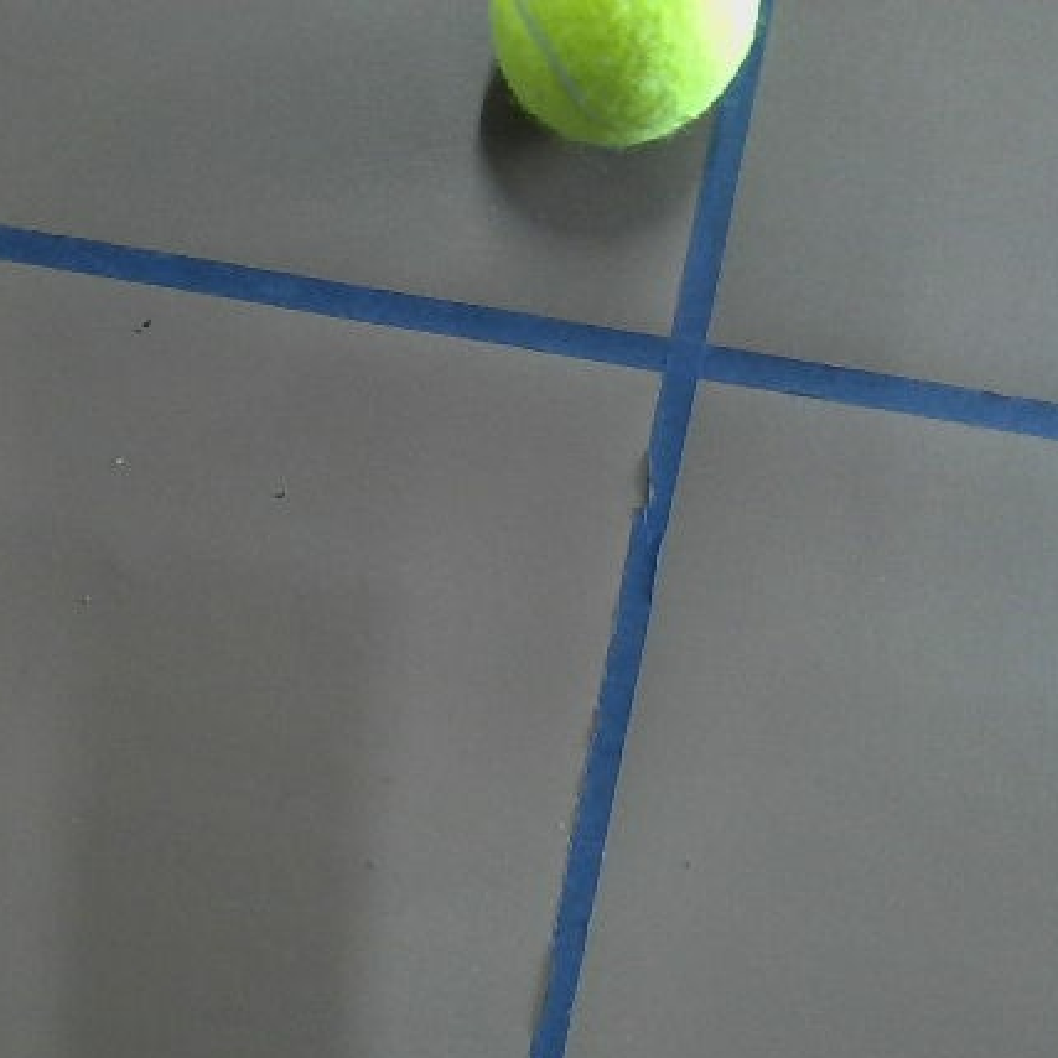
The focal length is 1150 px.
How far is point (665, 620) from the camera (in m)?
0.34
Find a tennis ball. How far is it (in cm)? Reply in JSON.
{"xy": [610, 73], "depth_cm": 27.8}
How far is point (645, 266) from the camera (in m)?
0.33
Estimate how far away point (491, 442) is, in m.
0.34
